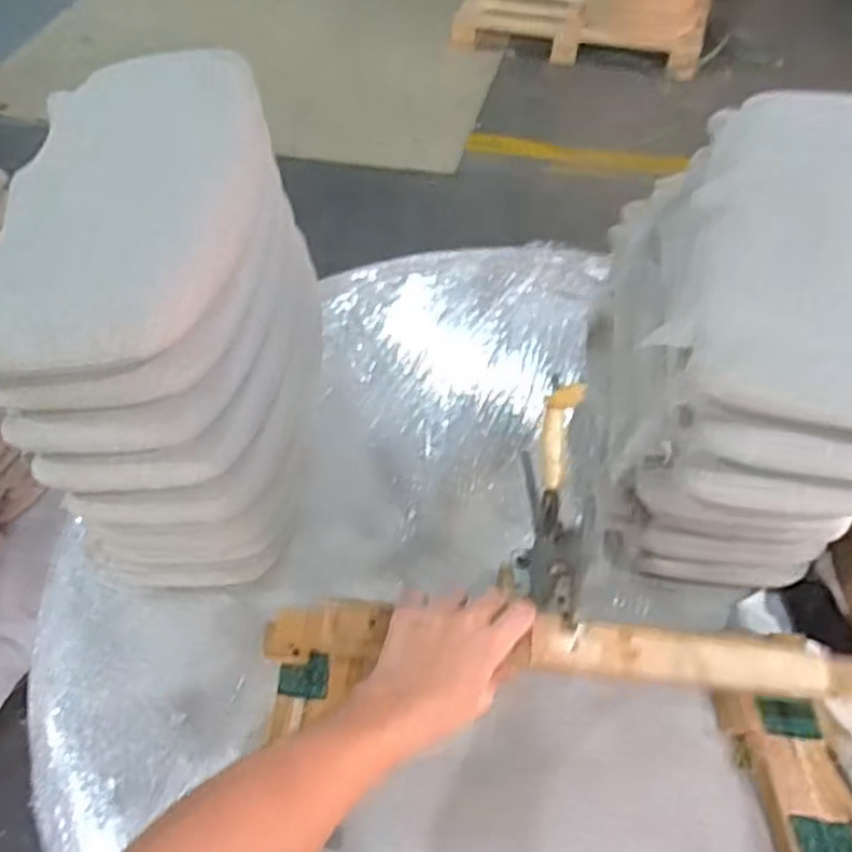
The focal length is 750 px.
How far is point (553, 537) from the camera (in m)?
0.63
